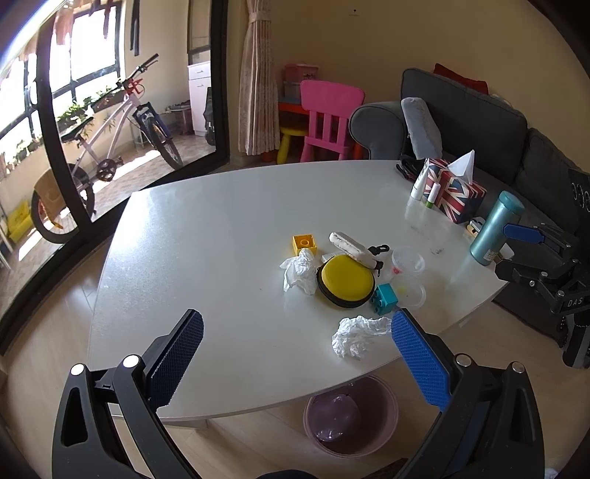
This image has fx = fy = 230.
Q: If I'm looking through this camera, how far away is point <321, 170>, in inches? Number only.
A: 23.4
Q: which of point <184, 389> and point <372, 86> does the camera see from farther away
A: point <372, 86>
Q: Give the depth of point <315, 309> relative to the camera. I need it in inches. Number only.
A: 11.8
